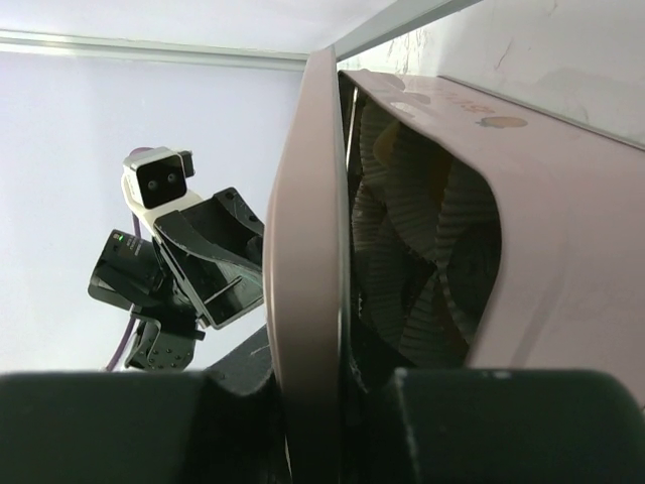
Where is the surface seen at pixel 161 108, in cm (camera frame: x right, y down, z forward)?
(-30.1, -25.5, 73.9)

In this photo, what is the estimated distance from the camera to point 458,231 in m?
0.135

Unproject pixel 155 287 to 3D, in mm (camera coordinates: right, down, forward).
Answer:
(-158, 43, 376)

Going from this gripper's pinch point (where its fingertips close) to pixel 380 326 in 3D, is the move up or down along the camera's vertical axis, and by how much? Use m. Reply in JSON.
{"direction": "down", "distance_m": 0.026}

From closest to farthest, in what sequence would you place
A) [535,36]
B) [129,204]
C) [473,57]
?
[535,36]
[473,57]
[129,204]

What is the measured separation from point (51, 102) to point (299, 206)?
2.743ft

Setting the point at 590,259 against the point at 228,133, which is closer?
the point at 590,259

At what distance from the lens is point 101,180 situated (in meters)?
0.763

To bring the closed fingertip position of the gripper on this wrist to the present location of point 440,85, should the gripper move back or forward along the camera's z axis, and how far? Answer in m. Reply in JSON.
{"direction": "forward", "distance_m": 0.038}

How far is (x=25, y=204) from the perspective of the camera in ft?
2.464

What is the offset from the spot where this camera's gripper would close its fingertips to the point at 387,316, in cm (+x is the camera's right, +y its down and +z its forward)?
(3.9, 2.0, 6.9)

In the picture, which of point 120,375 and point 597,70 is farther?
point 597,70

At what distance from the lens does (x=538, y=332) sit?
0.249 feet

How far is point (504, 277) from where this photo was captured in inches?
2.91

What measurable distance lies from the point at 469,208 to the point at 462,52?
109 mm

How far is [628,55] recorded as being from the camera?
4.33 inches

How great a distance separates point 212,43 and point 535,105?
66.3 centimetres

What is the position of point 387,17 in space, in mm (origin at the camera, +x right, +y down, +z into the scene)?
(57, -192, 332)

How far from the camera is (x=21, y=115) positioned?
70.2 cm

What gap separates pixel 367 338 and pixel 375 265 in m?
0.122

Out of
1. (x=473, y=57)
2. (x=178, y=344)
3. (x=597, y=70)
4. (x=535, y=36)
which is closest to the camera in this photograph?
(x=597, y=70)

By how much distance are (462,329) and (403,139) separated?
0.088m

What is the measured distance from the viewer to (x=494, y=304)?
0.077 meters

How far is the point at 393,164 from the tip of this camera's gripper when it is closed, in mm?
76

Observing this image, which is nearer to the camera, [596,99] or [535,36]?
[596,99]

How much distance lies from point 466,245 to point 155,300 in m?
0.339

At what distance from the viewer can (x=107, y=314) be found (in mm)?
854
